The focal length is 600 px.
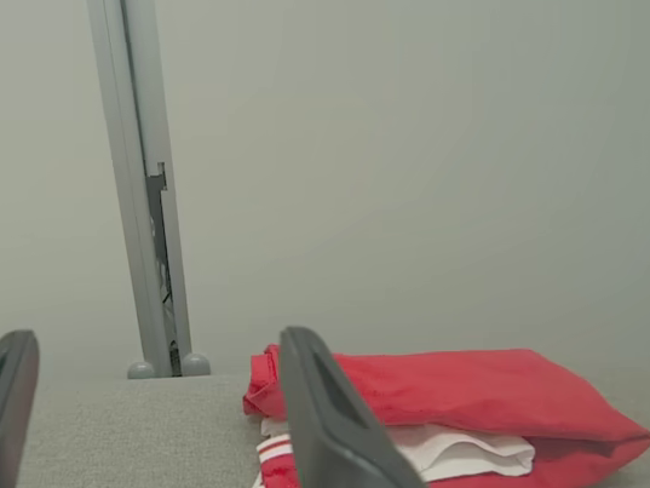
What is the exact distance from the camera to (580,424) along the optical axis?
341 millimetres

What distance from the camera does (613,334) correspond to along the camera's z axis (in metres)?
0.83

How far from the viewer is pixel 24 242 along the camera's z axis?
2.199 ft

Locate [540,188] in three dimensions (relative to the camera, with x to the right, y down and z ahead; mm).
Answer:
(232, -60, 769)

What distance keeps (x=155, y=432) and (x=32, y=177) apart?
16.40 inches

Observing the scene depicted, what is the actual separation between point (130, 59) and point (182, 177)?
5.66 inches

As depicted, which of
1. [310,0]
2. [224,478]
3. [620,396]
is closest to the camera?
[224,478]

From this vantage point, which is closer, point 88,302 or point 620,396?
point 620,396

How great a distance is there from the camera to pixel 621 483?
0.35 meters

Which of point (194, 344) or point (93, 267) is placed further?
point (194, 344)

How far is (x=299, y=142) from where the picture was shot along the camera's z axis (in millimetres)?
710

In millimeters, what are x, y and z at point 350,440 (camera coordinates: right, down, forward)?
(3, 27, 83)

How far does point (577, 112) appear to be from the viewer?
29.62 inches

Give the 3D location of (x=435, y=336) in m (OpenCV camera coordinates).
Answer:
(0.131, 0.115, 0.800)

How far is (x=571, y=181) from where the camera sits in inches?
30.43

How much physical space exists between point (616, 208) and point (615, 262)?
0.209ft

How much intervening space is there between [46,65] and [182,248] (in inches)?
10.33

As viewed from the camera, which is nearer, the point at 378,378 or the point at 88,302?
the point at 378,378

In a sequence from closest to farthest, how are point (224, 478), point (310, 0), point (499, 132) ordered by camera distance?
point (224, 478), point (310, 0), point (499, 132)

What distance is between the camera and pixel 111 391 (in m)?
0.44

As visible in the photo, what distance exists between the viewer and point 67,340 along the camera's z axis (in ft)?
2.33

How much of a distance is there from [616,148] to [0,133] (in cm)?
68.9

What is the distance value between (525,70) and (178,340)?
49.4 centimetres
